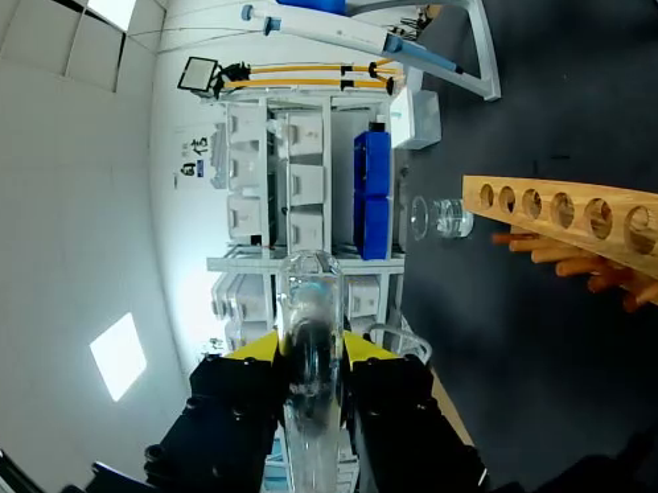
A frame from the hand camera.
The scene depth at the point at (513, 193) is 7.0 inches.
Along the camera's viewing axis, the point at (482, 361) is 13.0 inches out.
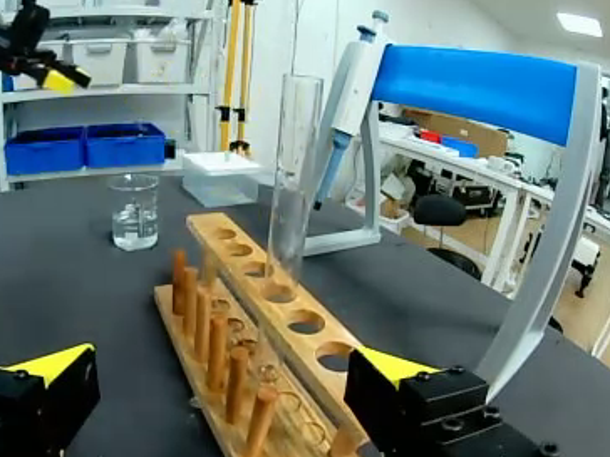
The scene depth at the point at (103, 9) is 49.2 inches.
Along the camera's viewing axis, the point at (465, 332) is 13.2 inches out.
